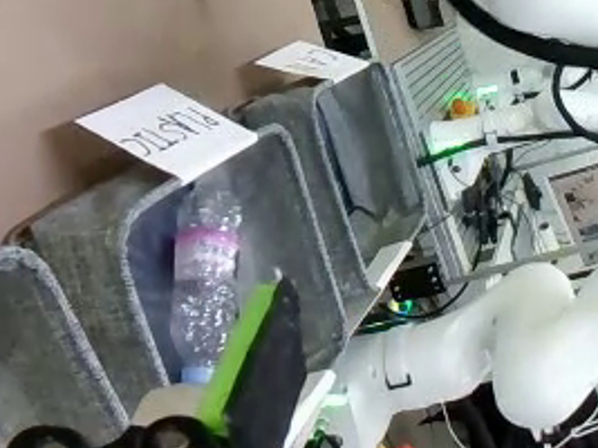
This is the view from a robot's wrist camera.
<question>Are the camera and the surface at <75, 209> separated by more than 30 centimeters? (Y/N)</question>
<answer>Y</answer>
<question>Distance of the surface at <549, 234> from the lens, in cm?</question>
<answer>276.2 centimeters</answer>
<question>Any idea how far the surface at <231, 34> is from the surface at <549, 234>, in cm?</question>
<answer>211.9 centimeters</answer>
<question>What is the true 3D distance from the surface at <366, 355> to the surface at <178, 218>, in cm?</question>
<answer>45.3 centimeters</answer>
